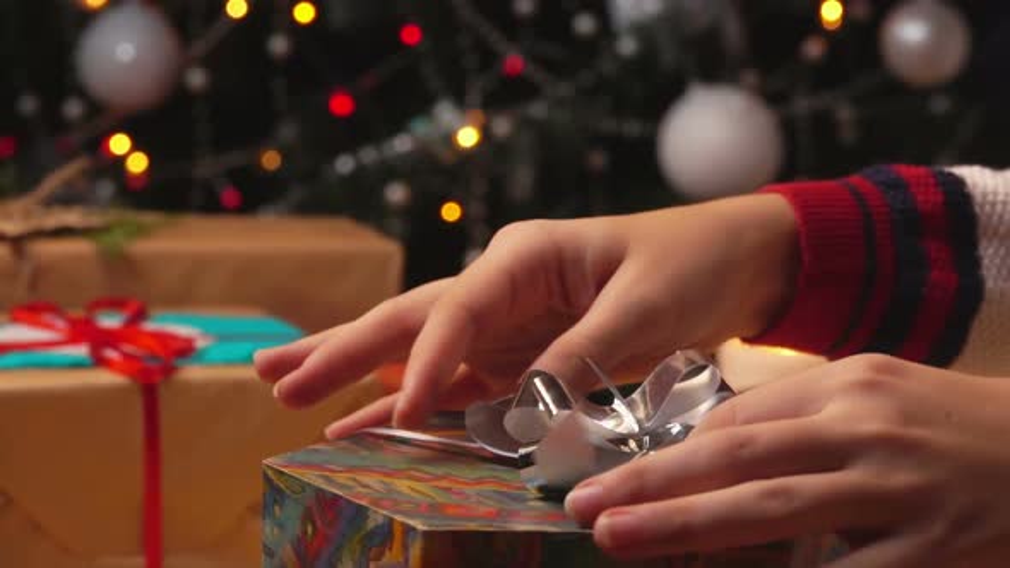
Based on the photo, the length of the silver ribbon bow @ [589, 426] is estimated at 6.7 centimetres.
In camera coordinates, the red and navy striped cuff @ [884, 266] has a depth of 69.5 centimetres.
The real width of the red and navy striped cuff @ [884, 266] is roughly 8.0 centimetres.
The actual distance between the silver ribbon bow @ [589, 426] and the white bauble ornament @ [719, 142] is close to 87.4 centimetres.
For the white bauble ornament @ [719, 142], the width is 8.2 centimetres.
